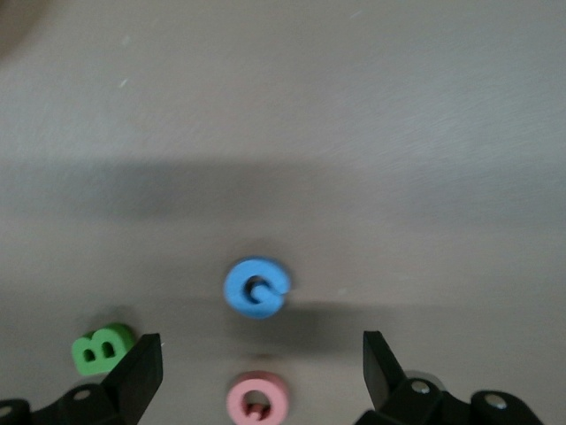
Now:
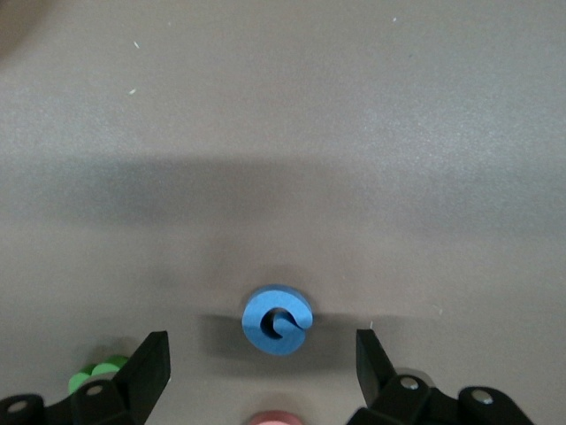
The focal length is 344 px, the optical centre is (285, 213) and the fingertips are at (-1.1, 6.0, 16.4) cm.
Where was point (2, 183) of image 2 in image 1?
[4, 182]
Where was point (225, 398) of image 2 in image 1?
[211, 361]
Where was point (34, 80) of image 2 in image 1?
[34, 74]
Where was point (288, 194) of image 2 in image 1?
[280, 191]
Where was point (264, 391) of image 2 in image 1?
[247, 354]
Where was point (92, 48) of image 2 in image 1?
[85, 44]
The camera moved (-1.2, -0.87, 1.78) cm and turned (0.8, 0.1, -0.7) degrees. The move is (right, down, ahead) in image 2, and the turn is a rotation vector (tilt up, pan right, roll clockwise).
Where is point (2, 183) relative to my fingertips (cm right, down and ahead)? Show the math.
In image 1: (4, 182)
Lens distortion: small
Corrected for the turn = (4, 182) rotated by (-0.8, -0.1, 0.7) degrees = (4, 183)
Shift in x = 4 − 2 = 2 px, too small to triangulate
Estimated depth ≈ 16.3 cm
Right of the camera ≈ -13.6 cm
Down from the camera ≈ -1.5 cm
Offset = (right, down, depth) − fingertips = (-13.6, -1.5, 16.3) − (-1.1, 6.0, 16.4) = (-12.5, -7.5, -0.1) cm
Between the fingers? no
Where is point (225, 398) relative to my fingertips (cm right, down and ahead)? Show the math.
In image 1: (211, 361)
Lens distortion: small
Corrected for the turn = (211, 361) rotated by (-0.8, -0.1, 0.7) degrees = (208, 366)
Shift in y = 366 − 398 = -32 px
Pixels from centre = 366 − 213 = 153 px
Depth = (focal length × move down − pixels from centre × move ahead) ÷ shift = (344 × (-0.87) − 153 × 1.78) ÷ (-32) = (-299.28 − 272.34) ÷ (-32) = -571.62 ÷ (-32) = 17.9 cm
Right of the camera = (x − centre x) × depth ÷ focal length = (225 − 285) × 17.9 ÷ 344 = -3.1 cm
Down from the camera = (y − centre y) × depth ÷ focal length = (398 − 213) × 17.9 ÷ 344 = 9.6 cm
Offset = (right, down, depth) − fingertips = (-3.1, 9.6, 17.9) − (-1.1, 6.0, 16.4) = (-2.0, 3.6, 1.5) cm
Between the fingers? no
